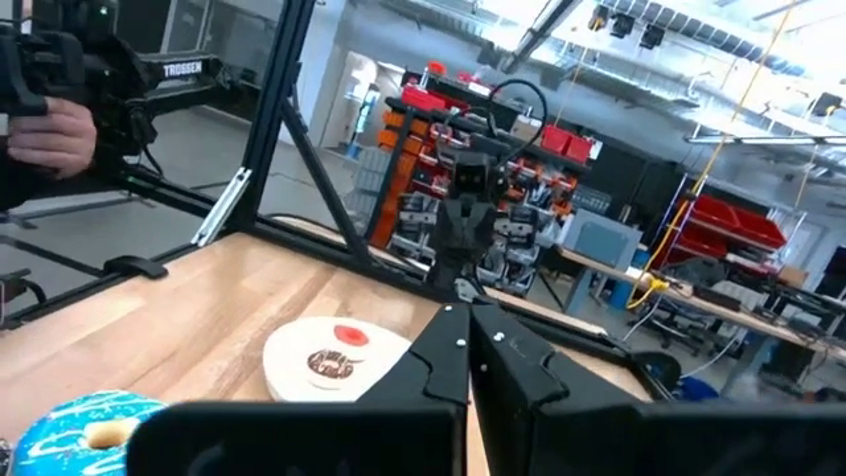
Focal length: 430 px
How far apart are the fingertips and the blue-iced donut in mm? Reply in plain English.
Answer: The gap is 277 mm.
